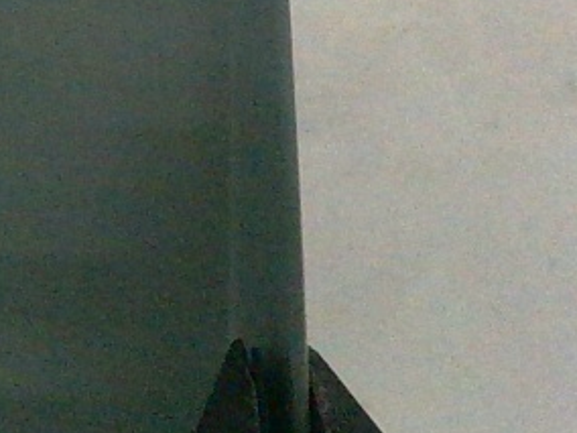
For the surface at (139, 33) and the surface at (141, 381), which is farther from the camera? The surface at (139, 33)
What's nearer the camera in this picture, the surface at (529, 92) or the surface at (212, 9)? The surface at (212, 9)
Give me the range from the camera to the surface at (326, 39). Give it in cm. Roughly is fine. 29 centimetres
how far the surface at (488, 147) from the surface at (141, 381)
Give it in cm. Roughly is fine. 18 centimetres
